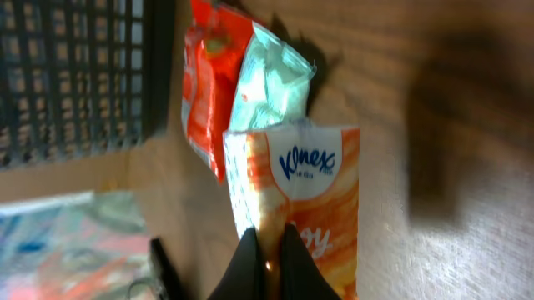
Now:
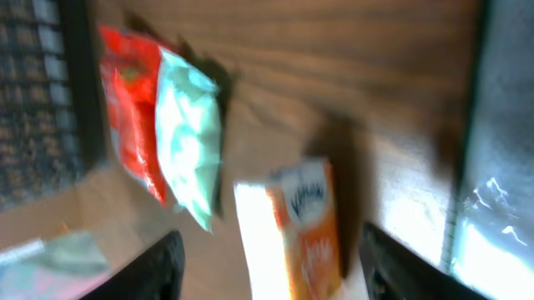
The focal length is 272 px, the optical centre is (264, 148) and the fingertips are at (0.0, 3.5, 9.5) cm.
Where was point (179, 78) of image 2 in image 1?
[271, 57]
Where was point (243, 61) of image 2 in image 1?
[348, 45]
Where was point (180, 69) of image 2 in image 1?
[273, 47]
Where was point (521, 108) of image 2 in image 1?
out of view
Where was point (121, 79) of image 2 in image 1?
[205, 52]
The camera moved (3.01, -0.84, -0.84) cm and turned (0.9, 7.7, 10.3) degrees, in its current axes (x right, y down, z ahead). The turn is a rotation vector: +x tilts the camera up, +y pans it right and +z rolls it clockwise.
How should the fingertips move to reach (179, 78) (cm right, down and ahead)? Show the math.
Match in image 1: (271, 57)
Lens distortion: small
Without the rotation = (271, 57) rotated by (-0.9, -7.7, -10.3) degrees = (218, 64)
Shift in x = 218 − 179 = 39 px
Pixels from centre = 218 − 264 = -46 px
Depth = (focal length × move right − pixels from centre × move ahead) ÷ shift = (272 × 3.01 − (-46) × (-0.84)) ÷ 39 = (818.72 − 38.64) ÷ 39 = 780.08 ÷ 39 = 20.0 cm
Right of the camera = (x − centre x) × depth ÷ focal length = (179 − 264) × 20.0 ÷ 272 = -6.2 cm
Down from the camera = (y − centre y) × depth ÷ focal length = (78 − 148) × 20.0 ÷ 272 = -5.1 cm
From the fingertips = (right, down, depth) − fingertips = (-6.2, -5.1, 20.0) − (0.0, 3.5, 9.5) = (-6.2, -8.6, 10.5) cm
Between the fingers? no
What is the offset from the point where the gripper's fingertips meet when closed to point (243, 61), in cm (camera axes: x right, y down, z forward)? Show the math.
Match in image 1: (348, 45)
Lens distortion: small
Without the rotation = (348, 45) rotated by (-0.9, -7.7, -10.3) degrees = (291, 43)
Shift in x = 291 − 243 = 48 px
Pixels from centre = 291 − 264 = 27 px
Depth = (focal length × move right − pixels from centre × move ahead) ÷ shift = (272 × 3.01 − 27 × (-0.84)) ÷ 48 = (818.72 − (-22.68)) ÷ 48 = 841.4 ÷ 48 = 17.5 cm
Right of the camera = (x − centre x) × depth ÷ focal length = (243 − 264) × 17.5 ÷ 272 = -1.4 cm
Down from the camera = (y − centre y) × depth ÷ focal length = (61 − 148) × 17.5 ÷ 272 = -5.6 cm
From the fingertips = (right, down, depth) − fingertips = (-1.4, -5.6, 17.5) − (0.0, 3.5, 9.5) = (-1.4, -9.1, 8.0) cm
Between the fingers? no
